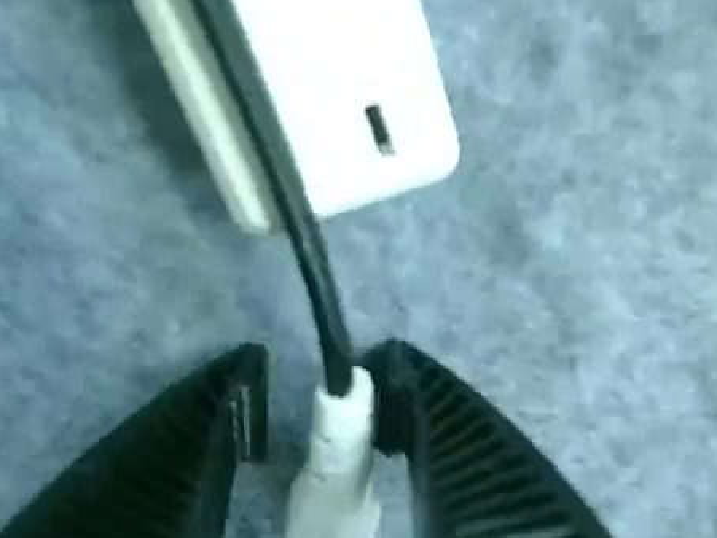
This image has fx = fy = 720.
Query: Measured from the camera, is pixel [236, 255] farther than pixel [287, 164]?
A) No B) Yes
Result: B
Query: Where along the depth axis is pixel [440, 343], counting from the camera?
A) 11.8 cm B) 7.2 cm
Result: A
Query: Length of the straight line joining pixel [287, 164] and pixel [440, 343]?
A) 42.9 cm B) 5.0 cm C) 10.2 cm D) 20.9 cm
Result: B
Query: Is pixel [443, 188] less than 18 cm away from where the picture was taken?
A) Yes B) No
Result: A
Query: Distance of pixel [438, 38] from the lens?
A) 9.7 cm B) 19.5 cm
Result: A
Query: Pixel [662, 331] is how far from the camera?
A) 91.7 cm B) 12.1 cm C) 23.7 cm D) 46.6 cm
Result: B
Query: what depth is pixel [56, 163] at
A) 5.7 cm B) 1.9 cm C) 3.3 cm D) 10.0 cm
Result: D
